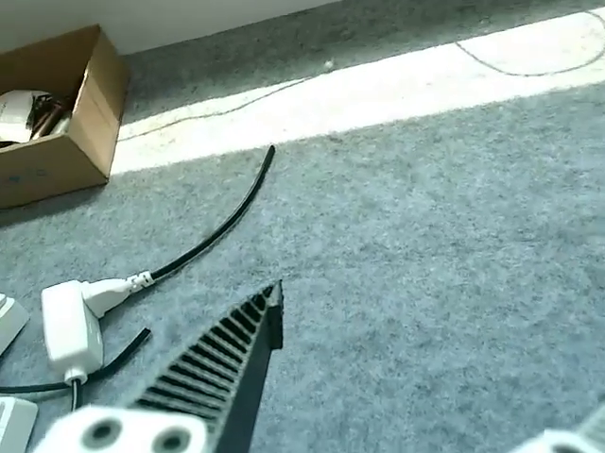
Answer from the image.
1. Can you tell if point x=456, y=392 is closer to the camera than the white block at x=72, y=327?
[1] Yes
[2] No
[1] Yes
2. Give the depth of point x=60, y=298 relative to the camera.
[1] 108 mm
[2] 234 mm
[2] 234 mm
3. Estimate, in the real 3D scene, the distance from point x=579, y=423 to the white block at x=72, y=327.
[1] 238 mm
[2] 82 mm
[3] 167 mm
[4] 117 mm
[1] 238 mm
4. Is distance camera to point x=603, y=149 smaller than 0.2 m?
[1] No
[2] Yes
[1] No
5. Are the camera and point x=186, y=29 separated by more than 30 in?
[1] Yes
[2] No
[2] No
